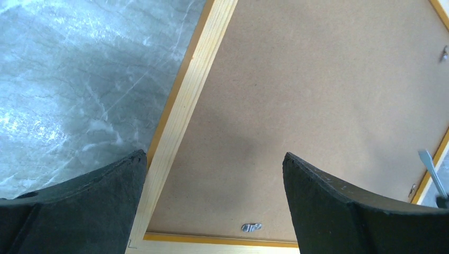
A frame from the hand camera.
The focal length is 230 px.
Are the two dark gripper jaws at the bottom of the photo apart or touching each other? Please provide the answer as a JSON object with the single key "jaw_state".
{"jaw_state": "apart"}

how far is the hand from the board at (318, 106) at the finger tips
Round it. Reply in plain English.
Around 12 cm, I'd say.

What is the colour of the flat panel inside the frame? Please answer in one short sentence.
The panel is brown.

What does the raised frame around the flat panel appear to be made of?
Light-coloured wood

